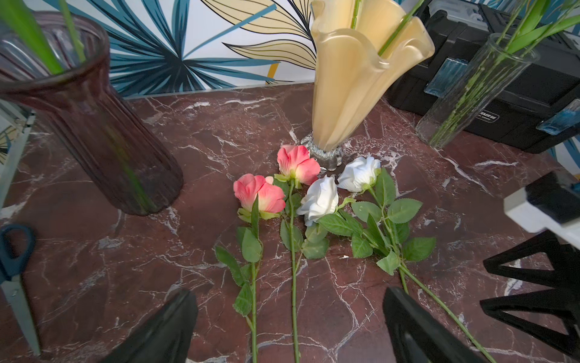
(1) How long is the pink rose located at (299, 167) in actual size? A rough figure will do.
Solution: 8 cm
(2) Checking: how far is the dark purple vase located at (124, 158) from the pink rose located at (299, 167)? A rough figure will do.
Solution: 24 cm
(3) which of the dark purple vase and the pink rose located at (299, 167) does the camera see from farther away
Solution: the pink rose
